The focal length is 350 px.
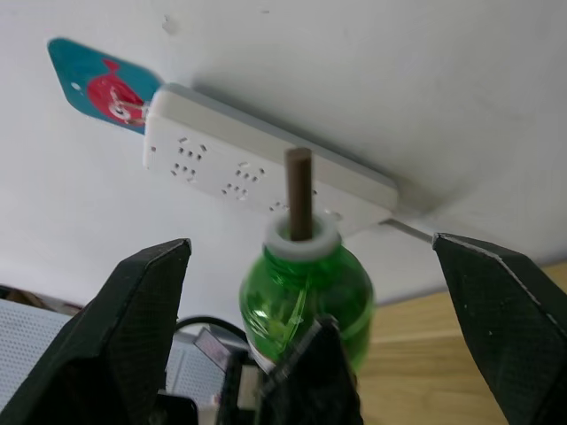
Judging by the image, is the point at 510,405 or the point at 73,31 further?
the point at 73,31

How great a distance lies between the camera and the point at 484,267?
7.8 centimetres

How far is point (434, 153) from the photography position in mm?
232

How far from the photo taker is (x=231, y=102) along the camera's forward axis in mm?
225

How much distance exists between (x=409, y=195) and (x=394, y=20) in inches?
5.71

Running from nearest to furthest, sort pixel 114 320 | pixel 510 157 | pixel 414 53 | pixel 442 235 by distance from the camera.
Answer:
pixel 114 320 < pixel 442 235 < pixel 414 53 < pixel 510 157

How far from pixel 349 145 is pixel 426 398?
1.002 ft

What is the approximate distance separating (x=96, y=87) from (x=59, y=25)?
4.4 cm

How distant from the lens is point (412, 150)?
233 mm

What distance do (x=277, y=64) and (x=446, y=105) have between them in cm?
9.9

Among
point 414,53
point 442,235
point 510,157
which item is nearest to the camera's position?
point 442,235

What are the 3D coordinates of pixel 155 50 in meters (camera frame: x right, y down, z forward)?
(-0.076, -0.096, 0.202)

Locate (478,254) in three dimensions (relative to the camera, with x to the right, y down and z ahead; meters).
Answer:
(0.046, 0.010, 0.081)

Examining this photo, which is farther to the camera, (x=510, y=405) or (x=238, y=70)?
(x=238, y=70)

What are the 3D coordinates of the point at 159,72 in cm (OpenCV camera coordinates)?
(-7.8, -8.8, 21.4)

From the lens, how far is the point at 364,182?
24.2 cm

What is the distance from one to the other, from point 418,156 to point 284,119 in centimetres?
9.5

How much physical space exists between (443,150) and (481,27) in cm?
8.4

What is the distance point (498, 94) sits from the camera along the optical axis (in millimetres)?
185

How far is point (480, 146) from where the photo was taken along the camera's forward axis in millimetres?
218

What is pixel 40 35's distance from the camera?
207 millimetres

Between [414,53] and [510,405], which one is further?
[414,53]

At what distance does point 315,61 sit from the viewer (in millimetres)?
188
